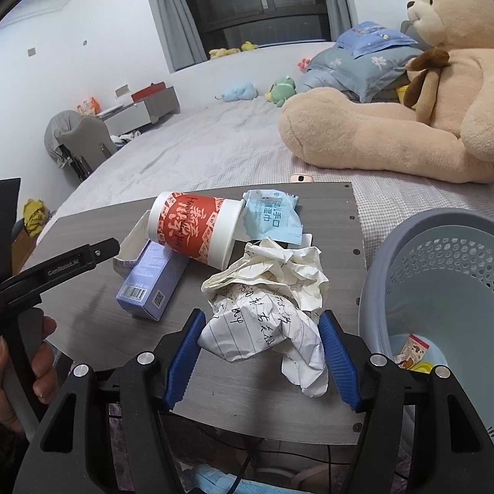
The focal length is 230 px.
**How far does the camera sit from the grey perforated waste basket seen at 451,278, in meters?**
About 0.241m.

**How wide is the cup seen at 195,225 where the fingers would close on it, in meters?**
About 0.056m.

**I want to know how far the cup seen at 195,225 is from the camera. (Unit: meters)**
About 0.192m.

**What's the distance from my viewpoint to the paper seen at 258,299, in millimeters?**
About 118mm.

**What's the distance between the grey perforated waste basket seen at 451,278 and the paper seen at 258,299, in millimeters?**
About 287mm.

